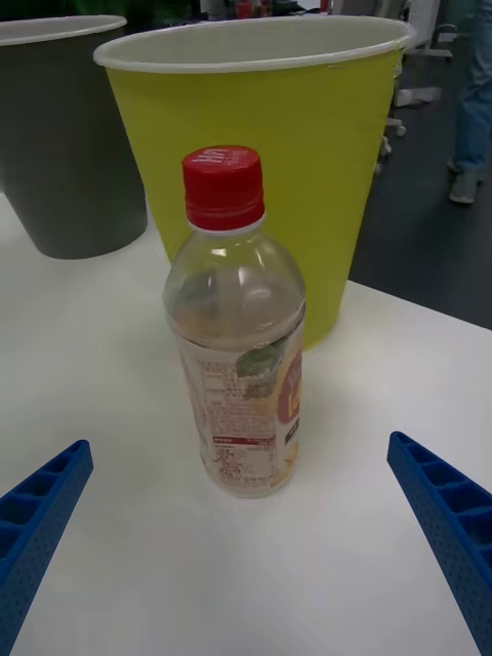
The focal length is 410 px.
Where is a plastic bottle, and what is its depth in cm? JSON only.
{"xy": [239, 338], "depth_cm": 17.0}
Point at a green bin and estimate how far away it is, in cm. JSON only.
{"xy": [257, 124], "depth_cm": 21.5}
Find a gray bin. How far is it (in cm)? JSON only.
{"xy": [62, 155], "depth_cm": 41.5}
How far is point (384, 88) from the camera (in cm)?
22.8
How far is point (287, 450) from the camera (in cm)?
24.6
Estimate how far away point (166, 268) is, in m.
0.479
